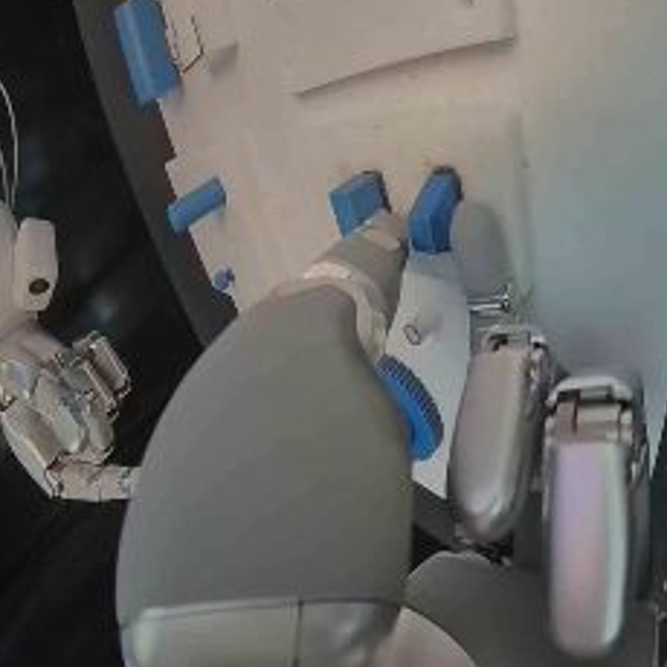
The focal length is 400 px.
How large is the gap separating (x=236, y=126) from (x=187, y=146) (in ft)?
0.326

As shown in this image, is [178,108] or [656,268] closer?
[656,268]

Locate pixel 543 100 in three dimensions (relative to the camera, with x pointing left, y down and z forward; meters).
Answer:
(-0.054, -0.052, 0.089)

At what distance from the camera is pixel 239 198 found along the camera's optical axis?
0.827 feet

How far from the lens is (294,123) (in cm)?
18.5

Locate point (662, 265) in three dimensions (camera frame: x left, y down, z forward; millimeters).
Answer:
(-89, -16, 82)

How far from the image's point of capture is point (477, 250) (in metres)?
0.110

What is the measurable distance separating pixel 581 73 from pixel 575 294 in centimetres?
5.7

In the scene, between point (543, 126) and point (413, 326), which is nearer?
point (543, 126)

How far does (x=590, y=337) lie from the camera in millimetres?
112

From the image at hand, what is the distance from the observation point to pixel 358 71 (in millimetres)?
129

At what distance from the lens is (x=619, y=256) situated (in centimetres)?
9.2

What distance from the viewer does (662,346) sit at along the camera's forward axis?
0.298 feet

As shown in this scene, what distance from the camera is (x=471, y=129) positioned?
10.5cm

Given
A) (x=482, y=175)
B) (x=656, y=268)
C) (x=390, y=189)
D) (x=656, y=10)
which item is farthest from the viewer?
(x=390, y=189)

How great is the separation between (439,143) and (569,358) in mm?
76

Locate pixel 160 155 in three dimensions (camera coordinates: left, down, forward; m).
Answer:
(0.197, -0.152, 0.412)

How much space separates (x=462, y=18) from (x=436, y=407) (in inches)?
6.20

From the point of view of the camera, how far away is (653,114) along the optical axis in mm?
67

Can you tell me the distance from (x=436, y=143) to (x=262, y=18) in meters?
0.107

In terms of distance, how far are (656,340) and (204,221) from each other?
31.6 centimetres

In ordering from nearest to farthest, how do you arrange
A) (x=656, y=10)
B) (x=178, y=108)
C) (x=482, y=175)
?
(x=656, y=10), (x=482, y=175), (x=178, y=108)

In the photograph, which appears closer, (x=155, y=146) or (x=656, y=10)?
(x=656, y=10)
